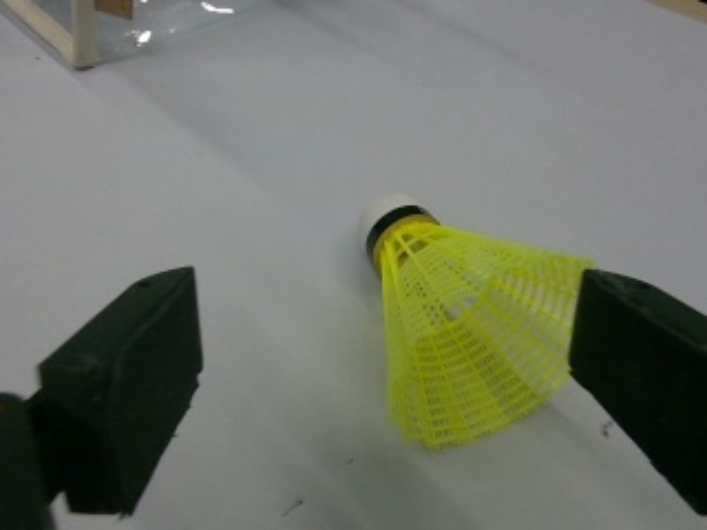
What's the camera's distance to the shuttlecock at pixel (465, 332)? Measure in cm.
It's 15.7 cm away.
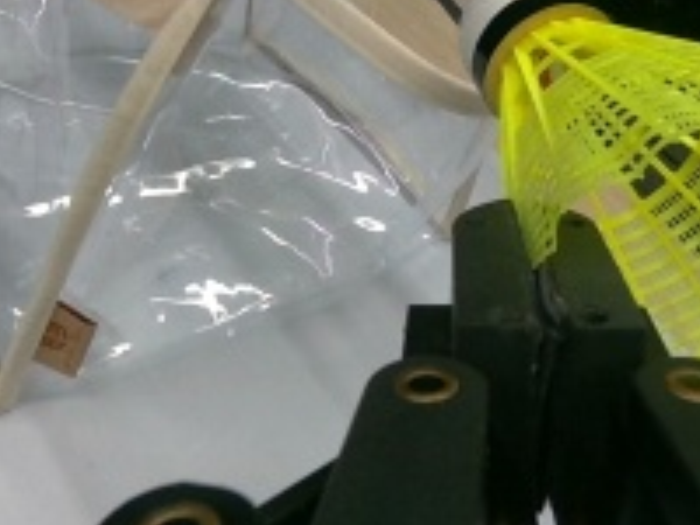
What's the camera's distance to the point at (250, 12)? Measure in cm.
It's 52.3 cm away.
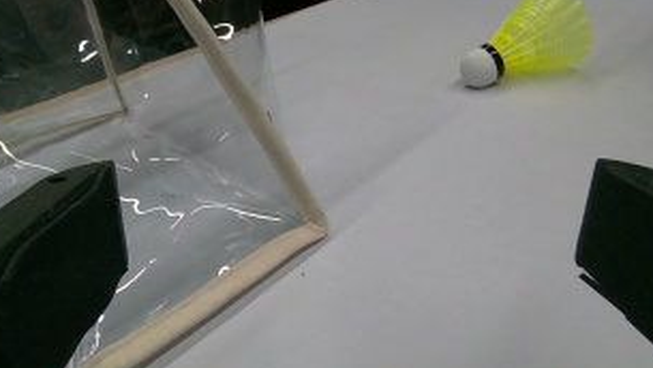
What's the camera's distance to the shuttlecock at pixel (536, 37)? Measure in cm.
It's 32.4 cm away.
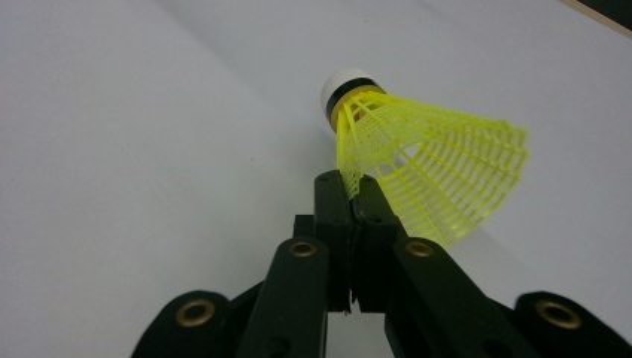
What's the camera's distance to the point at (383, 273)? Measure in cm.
It's 7.9 cm away.
